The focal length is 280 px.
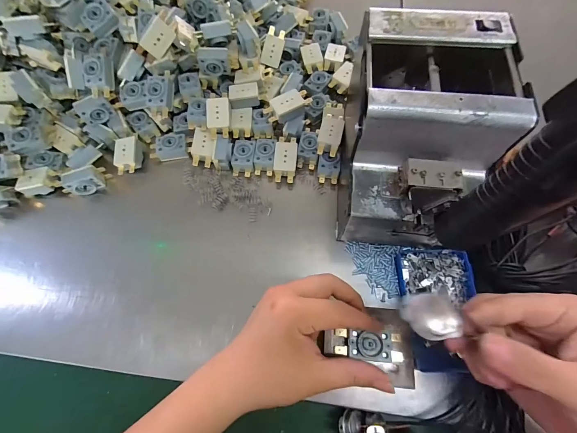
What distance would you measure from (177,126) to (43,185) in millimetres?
173

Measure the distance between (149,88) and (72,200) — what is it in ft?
0.573

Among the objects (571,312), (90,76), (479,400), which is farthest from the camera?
(90,76)

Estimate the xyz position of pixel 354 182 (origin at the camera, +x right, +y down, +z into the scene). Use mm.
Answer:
(61, -31, 260)

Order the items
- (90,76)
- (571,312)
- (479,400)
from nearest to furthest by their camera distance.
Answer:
(571,312)
(479,400)
(90,76)

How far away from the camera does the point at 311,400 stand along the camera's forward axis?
0.899 ft

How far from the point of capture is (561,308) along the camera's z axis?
177 millimetres

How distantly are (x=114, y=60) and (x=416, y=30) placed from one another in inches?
14.08

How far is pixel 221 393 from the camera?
212 millimetres

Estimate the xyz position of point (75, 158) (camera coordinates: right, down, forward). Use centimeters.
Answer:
(-26.4, -7.1, 35.1)

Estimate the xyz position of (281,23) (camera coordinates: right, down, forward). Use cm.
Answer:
(-1.1, -29.1, 42.7)

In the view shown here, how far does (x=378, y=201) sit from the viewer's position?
25.3 centimetres

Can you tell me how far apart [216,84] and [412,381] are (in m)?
0.411

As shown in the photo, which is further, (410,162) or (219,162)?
(219,162)

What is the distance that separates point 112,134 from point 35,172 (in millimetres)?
100

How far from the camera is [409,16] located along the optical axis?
0.251 meters

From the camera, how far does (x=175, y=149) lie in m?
0.366

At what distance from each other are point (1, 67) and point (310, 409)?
545 millimetres

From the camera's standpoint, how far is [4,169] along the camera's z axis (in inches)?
13.23

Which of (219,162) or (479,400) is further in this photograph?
(219,162)

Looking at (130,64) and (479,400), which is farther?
(130,64)

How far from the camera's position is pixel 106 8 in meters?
0.356

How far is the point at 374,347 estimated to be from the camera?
24.1 centimetres
